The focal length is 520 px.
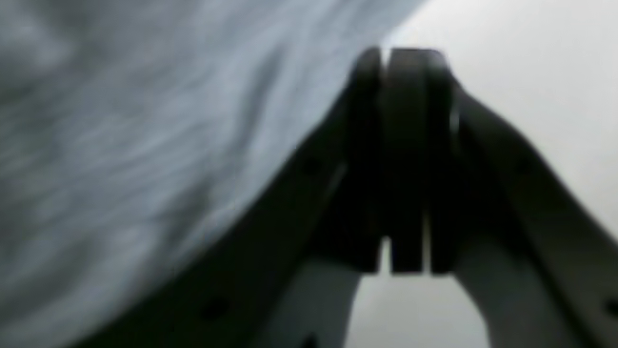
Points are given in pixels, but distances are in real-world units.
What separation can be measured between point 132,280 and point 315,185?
11.9cm

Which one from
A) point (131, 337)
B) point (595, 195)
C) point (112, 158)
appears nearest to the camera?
point (131, 337)

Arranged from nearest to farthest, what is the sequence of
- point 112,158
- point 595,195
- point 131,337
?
point 131,337 → point 112,158 → point 595,195

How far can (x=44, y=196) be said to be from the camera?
16.1 cm

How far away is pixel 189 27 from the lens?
170 mm

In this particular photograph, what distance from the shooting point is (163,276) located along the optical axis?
18.8 cm

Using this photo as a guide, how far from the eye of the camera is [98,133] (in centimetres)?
16.4

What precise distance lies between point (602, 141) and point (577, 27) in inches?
4.21

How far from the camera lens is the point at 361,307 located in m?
0.249

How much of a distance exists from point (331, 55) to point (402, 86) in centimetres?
11.2

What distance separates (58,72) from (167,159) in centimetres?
4.0

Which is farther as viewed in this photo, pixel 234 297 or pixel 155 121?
pixel 155 121

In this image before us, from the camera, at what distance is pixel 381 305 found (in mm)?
258

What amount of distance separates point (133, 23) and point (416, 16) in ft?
0.389

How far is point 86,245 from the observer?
0.561ft

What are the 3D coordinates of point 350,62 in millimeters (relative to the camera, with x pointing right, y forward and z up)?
(17, 210, 45)

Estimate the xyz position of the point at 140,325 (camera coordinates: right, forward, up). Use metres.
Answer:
(-0.017, 0.062, -0.016)

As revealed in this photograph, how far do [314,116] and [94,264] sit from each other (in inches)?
3.43

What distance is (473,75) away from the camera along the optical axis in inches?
10.20

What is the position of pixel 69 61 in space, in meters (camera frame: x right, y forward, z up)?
(-0.063, 0.155, 0.031)

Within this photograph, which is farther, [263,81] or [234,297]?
[263,81]

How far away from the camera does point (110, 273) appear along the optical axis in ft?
0.582
